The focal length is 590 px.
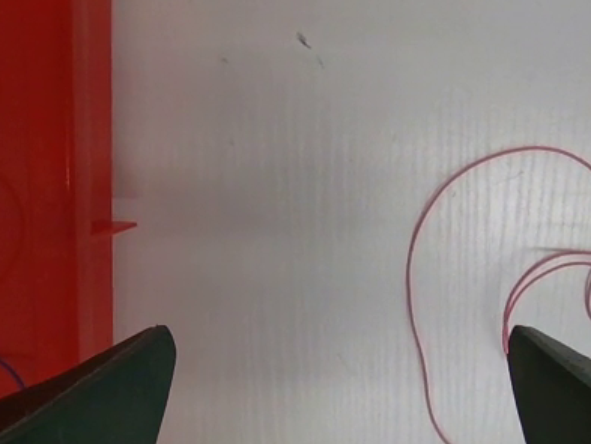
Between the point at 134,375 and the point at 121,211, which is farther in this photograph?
the point at 121,211

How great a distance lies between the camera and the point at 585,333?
246 millimetres

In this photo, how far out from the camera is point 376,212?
0.823 feet

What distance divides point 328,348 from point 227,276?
0.055 metres

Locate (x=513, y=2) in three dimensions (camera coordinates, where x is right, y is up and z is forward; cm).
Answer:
(8.8, 8.8, 23.8)

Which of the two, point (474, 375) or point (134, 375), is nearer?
point (134, 375)

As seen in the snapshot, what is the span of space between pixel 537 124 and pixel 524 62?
0.025m

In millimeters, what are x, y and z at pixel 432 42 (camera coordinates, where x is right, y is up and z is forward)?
(56, 72, 242)

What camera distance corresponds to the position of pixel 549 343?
122 mm

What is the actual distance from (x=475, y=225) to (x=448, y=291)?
31 millimetres

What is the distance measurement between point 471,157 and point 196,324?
139 millimetres

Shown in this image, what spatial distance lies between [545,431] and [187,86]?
0.639 ft

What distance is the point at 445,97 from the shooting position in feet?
0.799

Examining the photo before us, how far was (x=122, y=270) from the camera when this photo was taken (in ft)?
0.866

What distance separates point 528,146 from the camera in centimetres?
24.2

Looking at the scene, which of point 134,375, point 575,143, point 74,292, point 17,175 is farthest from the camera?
point 17,175

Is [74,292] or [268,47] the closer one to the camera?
[74,292]

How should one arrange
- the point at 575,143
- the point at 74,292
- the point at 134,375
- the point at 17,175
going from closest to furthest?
the point at 134,375
the point at 74,292
the point at 575,143
the point at 17,175

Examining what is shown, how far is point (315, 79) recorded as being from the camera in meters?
0.248

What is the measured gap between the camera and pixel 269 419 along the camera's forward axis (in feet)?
0.868

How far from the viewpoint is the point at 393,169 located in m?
0.248

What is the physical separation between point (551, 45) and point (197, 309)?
0.185 m

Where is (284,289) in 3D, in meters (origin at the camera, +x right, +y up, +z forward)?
(-0.004, -0.030, 0.258)
